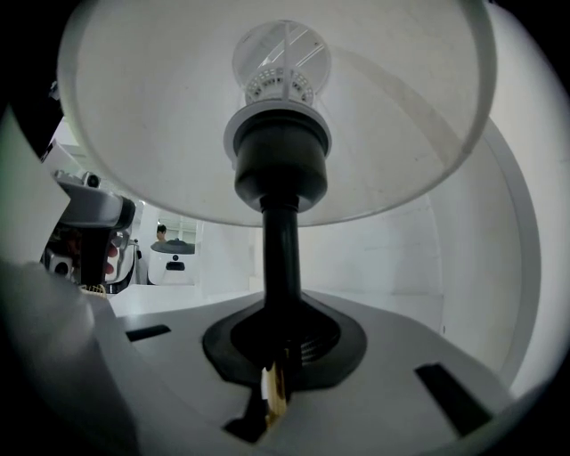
The extra depth of the point at (214, 277) over the point at (366, 275) is 20.4 cm.
The estimated depth of the point at (346, 237) from the camera is 31.8 cm.
Relative to the camera, the point at (244, 257) sits at a depth of 56.3 cm.
Checking the point at (341, 231) against the point at (358, 277), the farther from the camera turns out to be the point at (341, 231).
In camera coordinates, the point at (325, 272) has a depth of 33.9 cm.
The point at (366, 275) and the point at (244, 257) are 47.4 cm apart.
Taking depth into account, the point at (214, 277) and the point at (358, 277) are 49.9 cm apart.
